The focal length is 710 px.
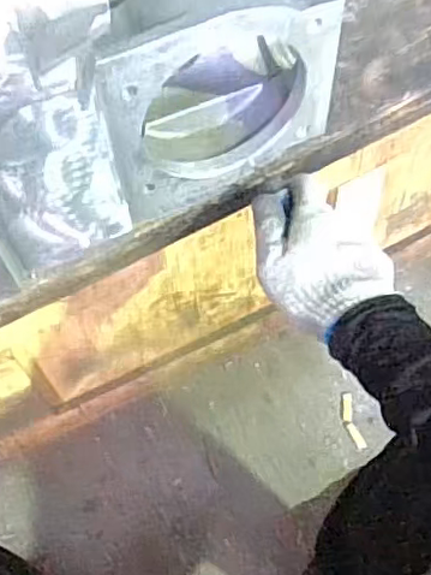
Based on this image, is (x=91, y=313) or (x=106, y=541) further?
(x=106, y=541)

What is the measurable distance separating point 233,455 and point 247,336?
178 mm

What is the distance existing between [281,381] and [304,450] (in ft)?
0.345

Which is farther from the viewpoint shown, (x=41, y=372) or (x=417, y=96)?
(x=41, y=372)

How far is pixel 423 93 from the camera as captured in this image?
0.642 meters

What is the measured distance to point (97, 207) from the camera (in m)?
0.546

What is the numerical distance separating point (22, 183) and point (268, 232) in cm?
18.0

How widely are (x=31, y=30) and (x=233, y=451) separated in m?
0.789

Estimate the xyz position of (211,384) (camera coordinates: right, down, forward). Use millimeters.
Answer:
(-6, 146, 1056)

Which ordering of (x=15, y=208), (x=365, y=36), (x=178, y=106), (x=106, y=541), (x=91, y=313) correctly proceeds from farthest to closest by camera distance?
(x=106, y=541)
(x=91, y=313)
(x=365, y=36)
(x=178, y=106)
(x=15, y=208)

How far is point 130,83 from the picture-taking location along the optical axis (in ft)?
1.514

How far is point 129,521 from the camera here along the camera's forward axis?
0.970 metres

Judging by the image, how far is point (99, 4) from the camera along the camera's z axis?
0.343 metres

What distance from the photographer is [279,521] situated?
38.15 inches

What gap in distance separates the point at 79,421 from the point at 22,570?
1.494 ft

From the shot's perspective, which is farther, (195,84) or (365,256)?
(195,84)

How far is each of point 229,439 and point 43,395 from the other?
28.4 cm

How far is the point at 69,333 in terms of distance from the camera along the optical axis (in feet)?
2.717

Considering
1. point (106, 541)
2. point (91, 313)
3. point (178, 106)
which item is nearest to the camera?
point (178, 106)

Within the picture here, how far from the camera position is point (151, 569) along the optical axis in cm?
93.5

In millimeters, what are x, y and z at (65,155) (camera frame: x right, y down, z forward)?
(-105, -91, 493)

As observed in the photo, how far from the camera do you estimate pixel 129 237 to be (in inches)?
23.06

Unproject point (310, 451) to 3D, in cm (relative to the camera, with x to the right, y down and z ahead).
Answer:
(13.6, 23.7, 101.6)
